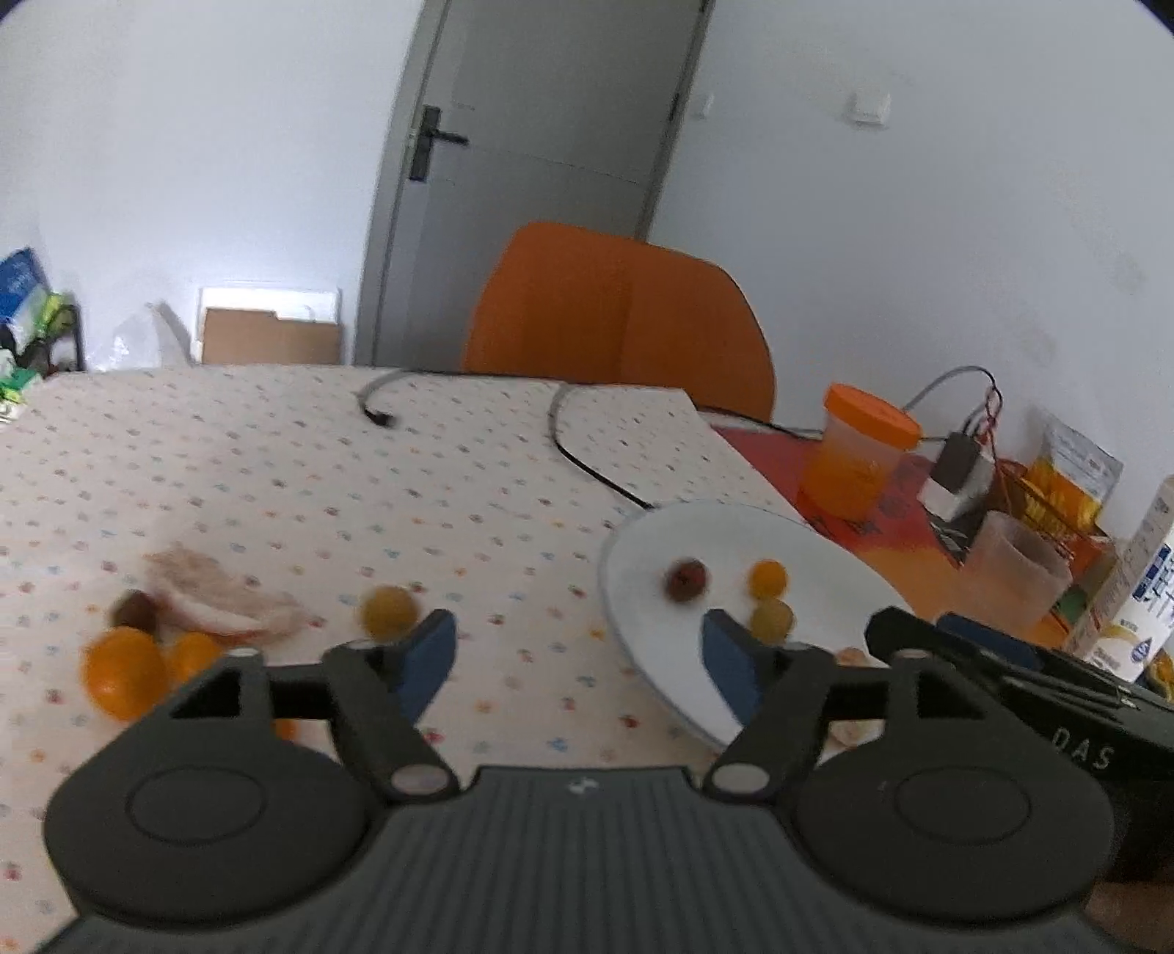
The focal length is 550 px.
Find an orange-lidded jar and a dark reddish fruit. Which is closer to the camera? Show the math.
Orange-lidded jar: at (866, 435), depth ≈ 43.2 cm
Dark reddish fruit: at (687, 581), depth ≈ 29.6 cm
Depths: 29.6 < 43.2
Answer: dark reddish fruit
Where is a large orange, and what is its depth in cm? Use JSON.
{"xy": [193, 650], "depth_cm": 17.2}
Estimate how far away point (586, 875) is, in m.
0.04
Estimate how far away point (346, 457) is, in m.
0.35
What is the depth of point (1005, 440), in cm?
67.1
